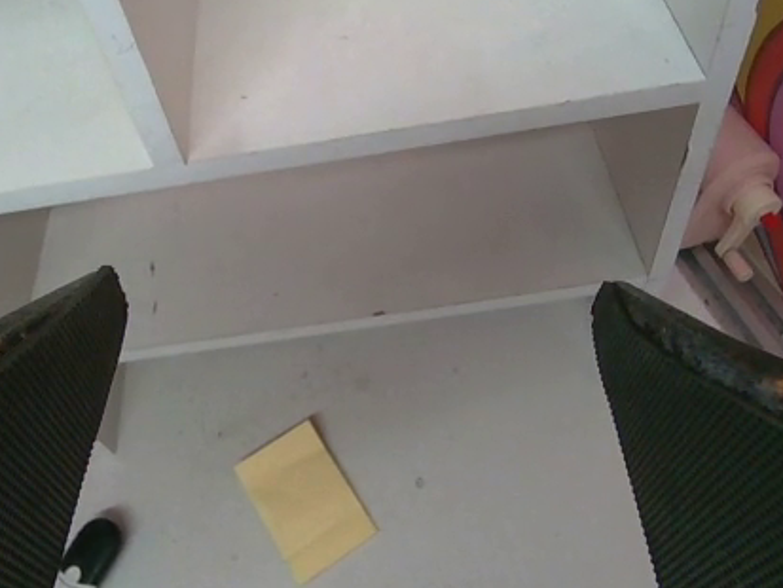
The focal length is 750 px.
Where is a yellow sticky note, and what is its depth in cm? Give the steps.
Position in the image: (315, 518)
Edges: (268, 443), (338, 558)
Apparent size = √((338 − 268)² + (558 − 443)²) = 135 px
Actual size ≈ 7.6 cm
Depth = focal length × actual size / apparent size = 750 × 7.6 / 135 = 42.2 cm
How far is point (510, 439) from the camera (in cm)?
43.8
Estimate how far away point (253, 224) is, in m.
0.404
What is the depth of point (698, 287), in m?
0.496
